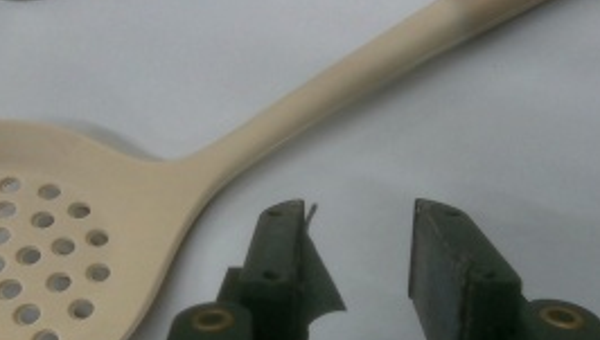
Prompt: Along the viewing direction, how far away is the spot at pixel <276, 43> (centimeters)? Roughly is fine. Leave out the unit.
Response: 19

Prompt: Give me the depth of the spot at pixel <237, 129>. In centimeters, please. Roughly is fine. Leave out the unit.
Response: 16

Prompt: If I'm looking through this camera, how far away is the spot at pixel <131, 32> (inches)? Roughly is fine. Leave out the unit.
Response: 8

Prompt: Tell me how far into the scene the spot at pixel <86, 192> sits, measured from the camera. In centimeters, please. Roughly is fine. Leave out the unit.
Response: 17

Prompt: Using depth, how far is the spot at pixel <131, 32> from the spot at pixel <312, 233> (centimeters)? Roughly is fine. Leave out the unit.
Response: 13

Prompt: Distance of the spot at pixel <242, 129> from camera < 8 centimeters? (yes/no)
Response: No

